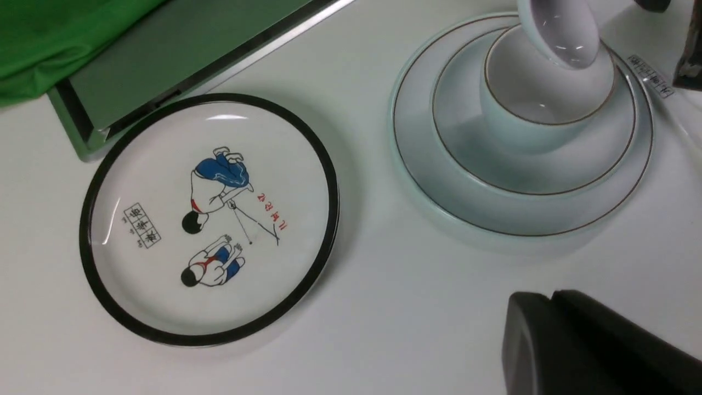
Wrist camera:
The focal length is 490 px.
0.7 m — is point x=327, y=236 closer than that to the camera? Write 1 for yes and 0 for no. 1
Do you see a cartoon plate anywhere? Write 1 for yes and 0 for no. 1
